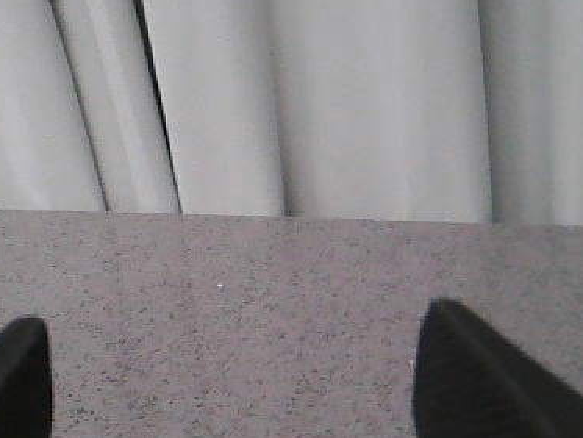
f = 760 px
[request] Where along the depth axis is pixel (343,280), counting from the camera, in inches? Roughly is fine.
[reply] 22 inches
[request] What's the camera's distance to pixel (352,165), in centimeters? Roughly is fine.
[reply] 63 centimeters
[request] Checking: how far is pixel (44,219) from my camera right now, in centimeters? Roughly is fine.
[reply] 69 centimeters
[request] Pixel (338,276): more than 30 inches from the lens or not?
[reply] no
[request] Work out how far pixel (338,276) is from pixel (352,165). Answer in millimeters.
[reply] 110 millimeters
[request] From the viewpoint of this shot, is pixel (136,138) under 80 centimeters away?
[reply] yes
